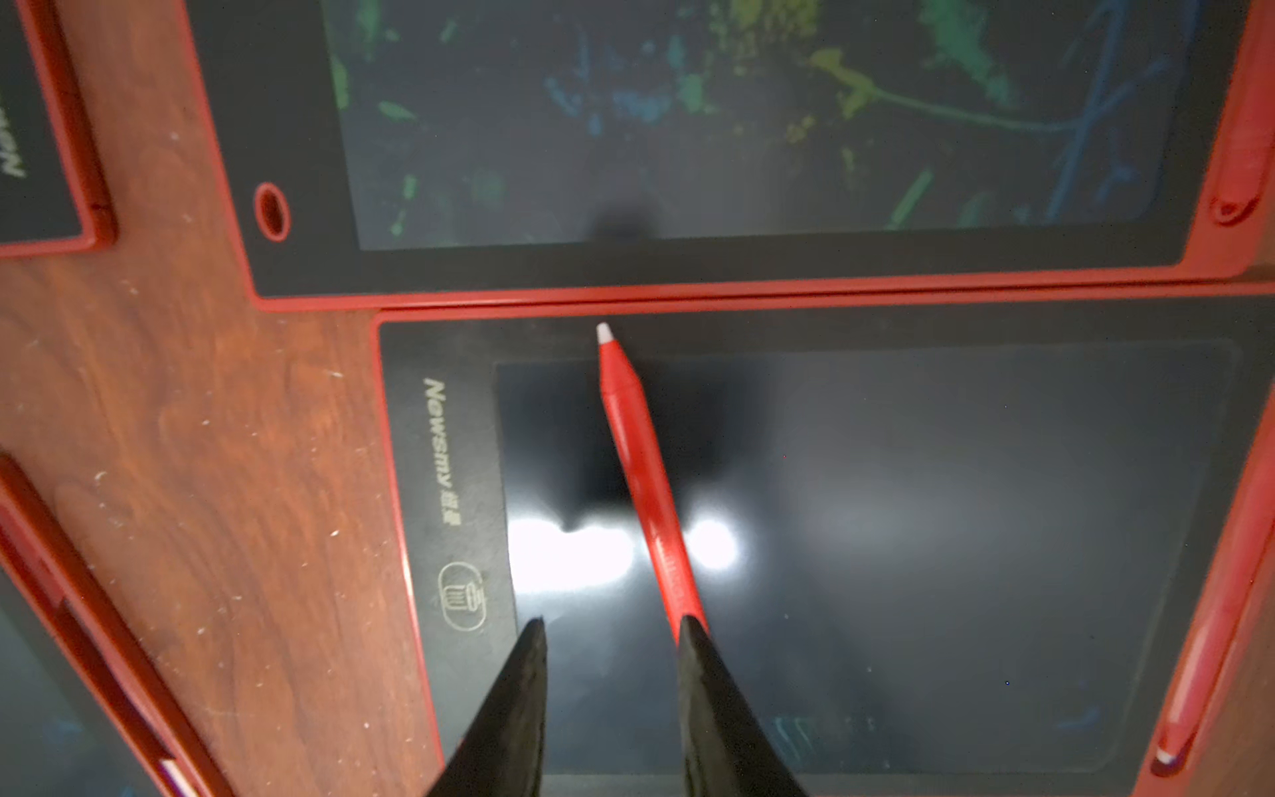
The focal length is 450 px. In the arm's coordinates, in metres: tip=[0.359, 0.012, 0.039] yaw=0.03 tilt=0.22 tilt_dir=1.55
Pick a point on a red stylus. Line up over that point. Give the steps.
Red stylus: at (621, 386)
Going straight down, the gripper lands at: (623, 576)
Offset right in the image ≈ 0.000 m
Offset up in the image ≈ 0.050 m
Image right, in the arm's axes = (cos(yaw), sin(yaw)) = (cos(0.03), sin(0.03)) = (1.000, 0.030)
Image up, in the arm's axes = (-sin(yaw), cos(yaw)) = (-0.030, 1.000)
Move = offset right × image right + offset up × image up = 0.000 × (1.000, 0.030) + 0.050 × (-0.030, 1.000) = (-0.002, 0.050) m
Target = tip + move = (0.359, 0.012) + (-0.002, 0.050) = (0.357, 0.062) m
Length of the move = √((-0.002)² + 0.050²) = 0.050 m
Lined up before the move (within 0.02 m)? 0.050 ≥ 0.02, so no
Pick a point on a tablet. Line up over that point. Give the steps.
Tablet: at (546, 151)
Going straight down, the gripper lands at: (623, 576)
Offset right in the image ≈ -0.016 m
Offset up in the image ≈ 0.095 m
Image right, in the arm's axes = (cos(yaw), sin(yaw)) = (cos(0.03), sin(0.03)) = (1.000, 0.030)
Image up, in the arm's axes = (-sin(yaw), cos(yaw)) = (-0.030, 1.000)
Move = offset right × image right + offset up × image up = -0.016 × (1.000, 0.030) + 0.095 × (-0.030, 1.000) = (-0.019, 0.095) m
Target = tip + move = (0.359, 0.012) + (-0.019, 0.095) = (0.340, 0.107) m
Length of the move = √((-0.019)² + 0.095²) = 0.097 m
Lined up before the move (within 0.02 m)? 0.097 ≥ 0.02, so no
